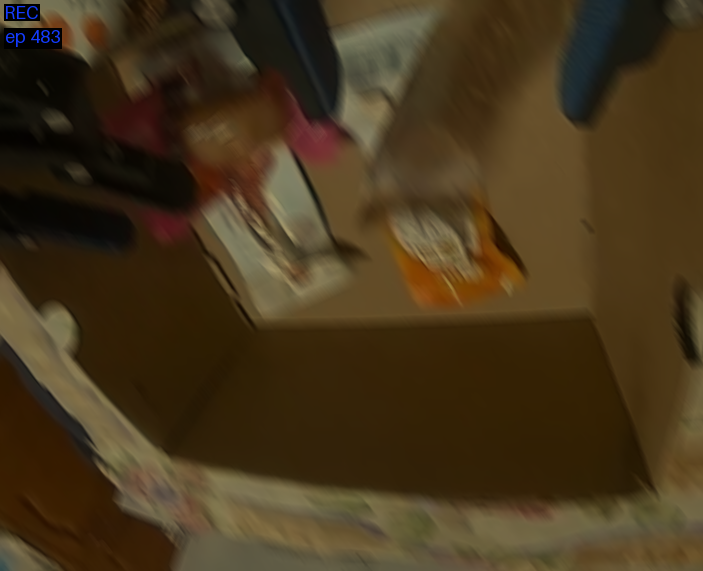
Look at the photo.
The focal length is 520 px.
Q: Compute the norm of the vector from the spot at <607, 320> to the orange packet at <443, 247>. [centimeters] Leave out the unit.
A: 10.0
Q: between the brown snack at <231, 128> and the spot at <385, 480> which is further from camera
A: spot at <385, 480>
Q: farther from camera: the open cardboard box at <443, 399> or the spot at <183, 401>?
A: spot at <183, 401>
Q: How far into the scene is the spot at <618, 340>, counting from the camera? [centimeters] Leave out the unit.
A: 24.0
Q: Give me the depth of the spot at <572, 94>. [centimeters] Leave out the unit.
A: 9.6
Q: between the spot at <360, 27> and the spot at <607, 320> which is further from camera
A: spot at <607, 320>
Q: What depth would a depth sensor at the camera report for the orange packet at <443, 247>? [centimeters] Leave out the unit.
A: 27.6
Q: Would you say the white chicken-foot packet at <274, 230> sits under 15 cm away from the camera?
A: no
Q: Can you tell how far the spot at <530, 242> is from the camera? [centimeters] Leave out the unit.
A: 27.6
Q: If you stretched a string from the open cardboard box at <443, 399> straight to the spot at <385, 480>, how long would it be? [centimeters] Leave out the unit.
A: 5.9
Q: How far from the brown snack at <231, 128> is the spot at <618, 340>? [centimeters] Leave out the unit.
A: 21.7
